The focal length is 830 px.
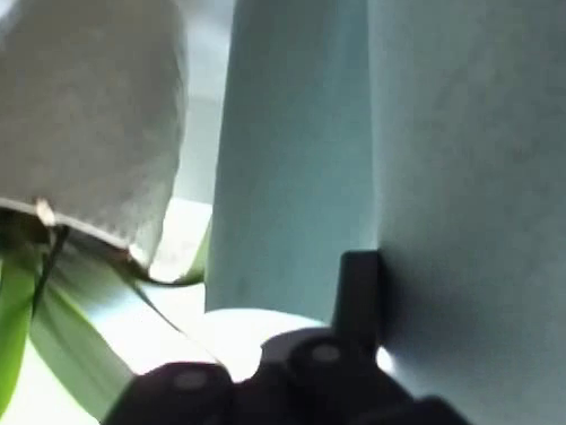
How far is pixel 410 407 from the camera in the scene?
9.9 cm

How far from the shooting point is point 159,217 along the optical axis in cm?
31.8

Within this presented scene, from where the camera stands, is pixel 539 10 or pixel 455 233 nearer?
pixel 539 10

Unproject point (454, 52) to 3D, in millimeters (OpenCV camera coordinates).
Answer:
(25, -23, 117)

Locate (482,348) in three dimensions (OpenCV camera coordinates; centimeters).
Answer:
(3.3, 2.2, 13.3)

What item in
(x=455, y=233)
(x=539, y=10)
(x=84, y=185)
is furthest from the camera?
(x=84, y=185)

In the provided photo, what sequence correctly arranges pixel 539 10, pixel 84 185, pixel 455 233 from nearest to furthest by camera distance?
1. pixel 539 10
2. pixel 455 233
3. pixel 84 185

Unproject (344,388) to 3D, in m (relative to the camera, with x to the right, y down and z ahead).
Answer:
(0.008, 0.023, 0.110)

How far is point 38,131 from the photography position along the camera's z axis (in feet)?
0.938

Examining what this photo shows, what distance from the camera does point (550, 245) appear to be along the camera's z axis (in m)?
0.121

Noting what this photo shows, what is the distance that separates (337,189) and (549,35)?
0.525ft

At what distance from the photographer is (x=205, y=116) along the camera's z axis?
395 mm

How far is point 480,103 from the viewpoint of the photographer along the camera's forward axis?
0.386 ft

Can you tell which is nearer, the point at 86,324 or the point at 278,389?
the point at 278,389

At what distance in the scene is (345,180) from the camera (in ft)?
0.877

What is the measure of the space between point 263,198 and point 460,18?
0.162m

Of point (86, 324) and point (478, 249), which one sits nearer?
point (478, 249)

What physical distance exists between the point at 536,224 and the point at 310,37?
0.184 metres

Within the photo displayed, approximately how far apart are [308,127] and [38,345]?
13.4 cm

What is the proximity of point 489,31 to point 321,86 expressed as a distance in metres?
0.170

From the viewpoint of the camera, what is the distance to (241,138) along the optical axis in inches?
11.41

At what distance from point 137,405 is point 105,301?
20.3 cm

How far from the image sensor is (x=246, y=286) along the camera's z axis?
0.263 metres
